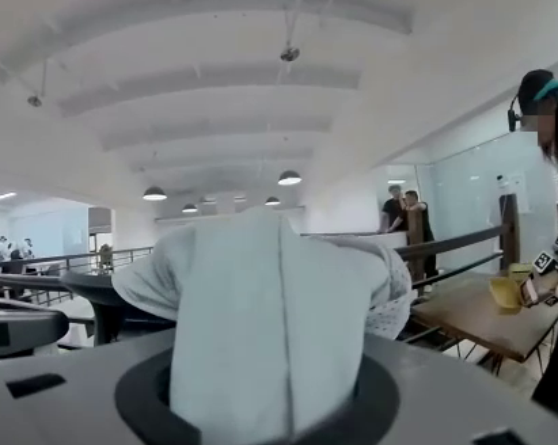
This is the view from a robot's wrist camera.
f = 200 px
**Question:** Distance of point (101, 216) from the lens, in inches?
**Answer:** 203.3 in

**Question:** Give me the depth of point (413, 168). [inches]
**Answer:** 168.7 in

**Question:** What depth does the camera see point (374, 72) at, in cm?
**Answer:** 301.6 cm

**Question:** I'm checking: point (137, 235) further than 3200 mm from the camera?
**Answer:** yes

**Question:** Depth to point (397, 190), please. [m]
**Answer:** 3.660 m

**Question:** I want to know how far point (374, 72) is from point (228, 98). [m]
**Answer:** 2.728 m

